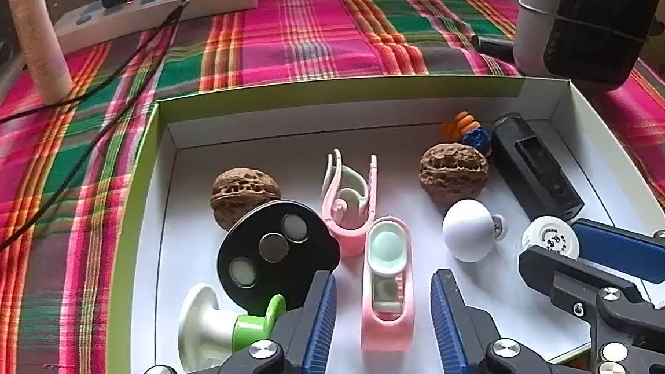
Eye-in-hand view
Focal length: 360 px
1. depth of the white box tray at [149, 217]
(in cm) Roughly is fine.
I'd say 13 centimetres.
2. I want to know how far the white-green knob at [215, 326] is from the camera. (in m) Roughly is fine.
It's roughly 0.10 metres from the lens.
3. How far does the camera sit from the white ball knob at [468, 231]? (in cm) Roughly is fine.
Approximately 14 centimetres.
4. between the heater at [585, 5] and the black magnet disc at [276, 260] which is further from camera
The heater.
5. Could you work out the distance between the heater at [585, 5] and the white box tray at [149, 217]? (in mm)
Just about 286 millimetres.
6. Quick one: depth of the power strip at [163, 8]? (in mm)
Estimated at 258 millimetres.
